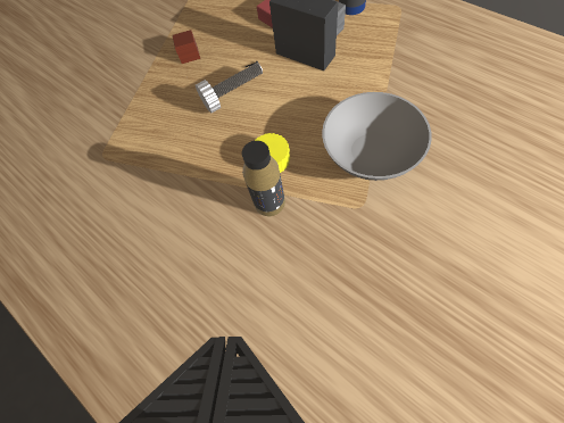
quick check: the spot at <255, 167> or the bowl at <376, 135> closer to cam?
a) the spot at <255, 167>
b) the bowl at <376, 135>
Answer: a
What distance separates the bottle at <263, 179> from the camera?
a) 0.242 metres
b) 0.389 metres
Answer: b
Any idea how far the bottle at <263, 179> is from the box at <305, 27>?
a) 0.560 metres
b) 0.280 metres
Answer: b
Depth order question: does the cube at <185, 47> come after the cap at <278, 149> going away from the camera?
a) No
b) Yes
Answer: b
